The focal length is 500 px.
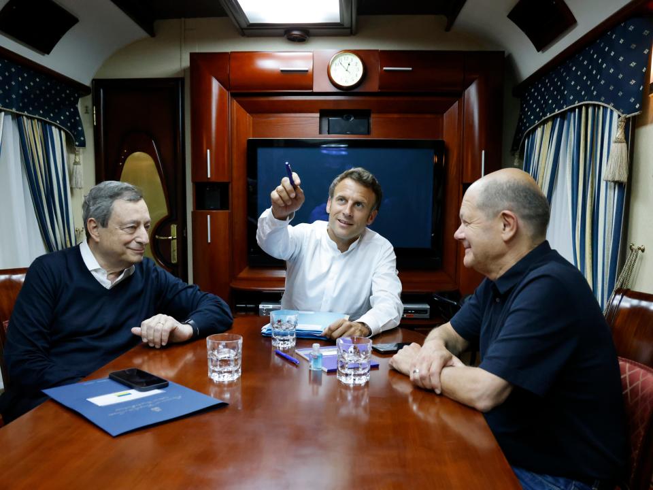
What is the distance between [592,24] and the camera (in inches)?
97.8

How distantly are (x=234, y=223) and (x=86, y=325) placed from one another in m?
2.10

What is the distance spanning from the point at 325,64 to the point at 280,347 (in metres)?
2.54

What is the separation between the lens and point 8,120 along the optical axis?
3066 millimetres

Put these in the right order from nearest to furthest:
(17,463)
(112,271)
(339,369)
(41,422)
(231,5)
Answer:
(17,463) < (41,422) < (339,369) < (112,271) < (231,5)

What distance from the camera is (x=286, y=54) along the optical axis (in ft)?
11.5

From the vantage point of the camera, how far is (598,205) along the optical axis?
95.9 inches

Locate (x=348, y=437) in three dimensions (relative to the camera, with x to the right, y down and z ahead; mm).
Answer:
(41, 357, 920)

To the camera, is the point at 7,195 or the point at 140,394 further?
the point at 7,195

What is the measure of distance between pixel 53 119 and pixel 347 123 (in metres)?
2.07

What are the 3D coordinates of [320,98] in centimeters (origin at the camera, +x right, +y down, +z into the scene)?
(-4, -106, 358)

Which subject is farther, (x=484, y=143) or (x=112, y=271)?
(x=484, y=143)

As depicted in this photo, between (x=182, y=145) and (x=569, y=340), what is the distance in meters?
3.36

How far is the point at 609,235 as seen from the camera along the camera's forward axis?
2.30 metres

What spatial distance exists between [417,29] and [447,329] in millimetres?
2900

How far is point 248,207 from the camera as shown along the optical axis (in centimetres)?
366

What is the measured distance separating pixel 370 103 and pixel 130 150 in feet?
6.27

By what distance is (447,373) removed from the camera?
1.16 m

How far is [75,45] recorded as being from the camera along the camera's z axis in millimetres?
3486

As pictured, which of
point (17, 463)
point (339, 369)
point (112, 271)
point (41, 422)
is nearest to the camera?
point (17, 463)

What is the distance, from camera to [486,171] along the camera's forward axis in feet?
11.4

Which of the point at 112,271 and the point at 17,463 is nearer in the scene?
the point at 17,463

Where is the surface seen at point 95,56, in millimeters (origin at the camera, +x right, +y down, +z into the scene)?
(-1755, -1429, 3771)
